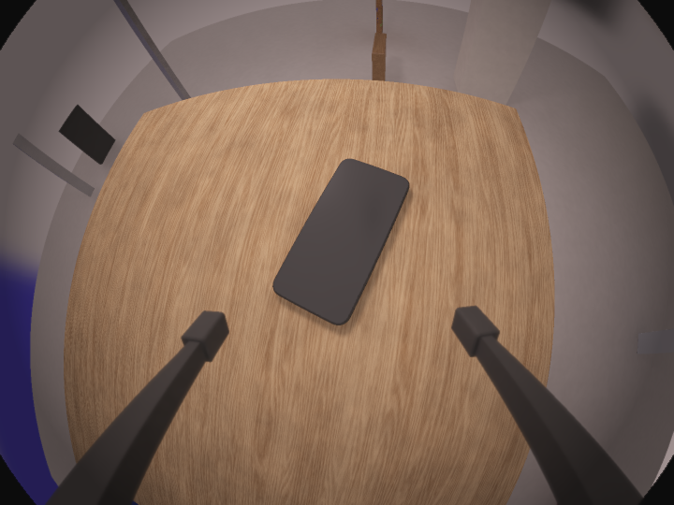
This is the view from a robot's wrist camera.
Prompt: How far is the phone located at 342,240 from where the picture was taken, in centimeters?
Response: 21.6 centimeters

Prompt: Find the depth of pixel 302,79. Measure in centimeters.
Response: 166.2 centimeters

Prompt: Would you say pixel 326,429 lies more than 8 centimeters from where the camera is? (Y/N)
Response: Y

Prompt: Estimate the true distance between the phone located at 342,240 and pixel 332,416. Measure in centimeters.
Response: 15.8 centimeters

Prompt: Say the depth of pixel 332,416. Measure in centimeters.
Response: 17.9 centimeters

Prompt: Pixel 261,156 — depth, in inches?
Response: 10.5 inches

